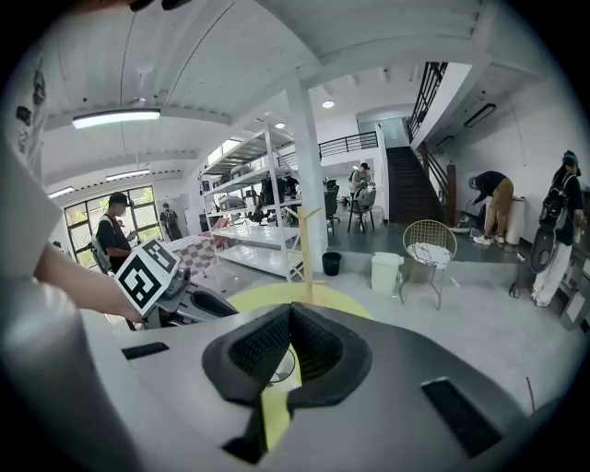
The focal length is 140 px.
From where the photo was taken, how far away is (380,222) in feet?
9.516

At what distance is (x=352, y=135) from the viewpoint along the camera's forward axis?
17.441ft

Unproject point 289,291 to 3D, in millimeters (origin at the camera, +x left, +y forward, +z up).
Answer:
(25, 559, -246)

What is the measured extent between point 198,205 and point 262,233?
420.7cm

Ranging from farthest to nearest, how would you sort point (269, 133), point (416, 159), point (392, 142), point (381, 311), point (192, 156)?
point (392, 142), point (416, 159), point (192, 156), point (269, 133), point (381, 311)

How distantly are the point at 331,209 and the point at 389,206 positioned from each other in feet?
5.107

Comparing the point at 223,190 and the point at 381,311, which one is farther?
the point at 223,190

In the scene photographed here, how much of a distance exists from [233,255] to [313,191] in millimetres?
1847

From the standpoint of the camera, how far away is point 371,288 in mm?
1442

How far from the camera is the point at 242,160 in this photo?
212.1cm

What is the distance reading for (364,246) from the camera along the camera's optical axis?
6.044ft

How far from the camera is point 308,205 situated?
1727 mm

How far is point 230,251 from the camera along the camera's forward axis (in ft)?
8.898

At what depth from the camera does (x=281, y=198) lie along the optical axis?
5.102 feet

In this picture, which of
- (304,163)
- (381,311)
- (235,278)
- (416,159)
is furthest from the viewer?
(416,159)

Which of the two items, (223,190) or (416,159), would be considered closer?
(223,190)

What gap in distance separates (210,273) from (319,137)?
7.343m

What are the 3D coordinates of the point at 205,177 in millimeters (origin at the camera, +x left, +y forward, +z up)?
(3610, 4831, 2241)

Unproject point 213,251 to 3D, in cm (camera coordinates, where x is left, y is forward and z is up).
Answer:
(99.2, 155.2, -22.0)

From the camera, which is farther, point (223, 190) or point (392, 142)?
point (392, 142)

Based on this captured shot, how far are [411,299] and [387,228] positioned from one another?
1.675 meters

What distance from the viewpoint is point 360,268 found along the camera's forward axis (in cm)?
172.1

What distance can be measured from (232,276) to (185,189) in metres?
4.336
